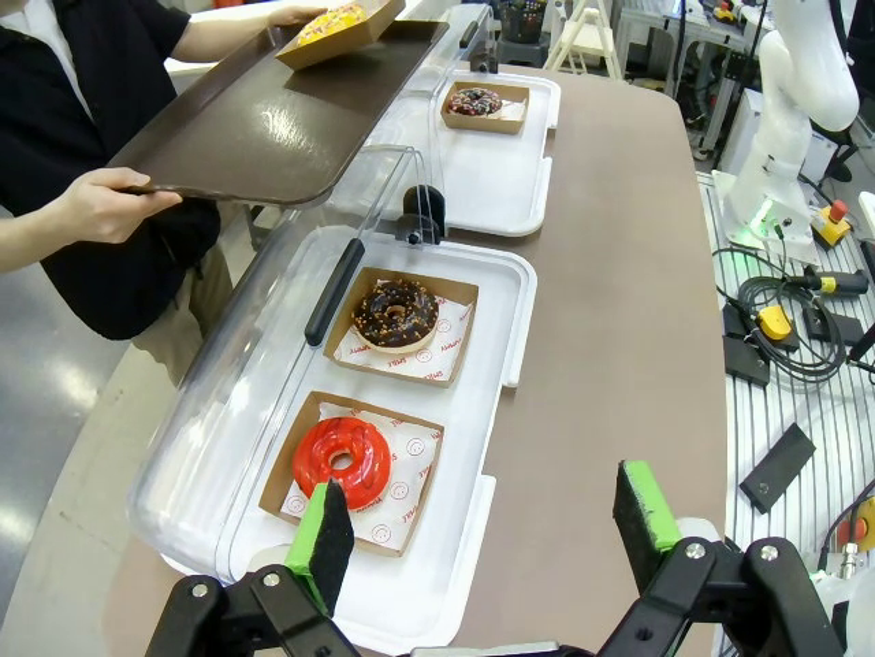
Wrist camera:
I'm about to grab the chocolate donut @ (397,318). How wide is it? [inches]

3.6 inches

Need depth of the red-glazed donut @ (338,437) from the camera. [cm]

45.0 centimetres

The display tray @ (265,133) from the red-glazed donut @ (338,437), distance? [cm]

31.5 centimetres

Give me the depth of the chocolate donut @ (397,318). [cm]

53.1 centimetres

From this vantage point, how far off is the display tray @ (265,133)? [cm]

46.2 centimetres

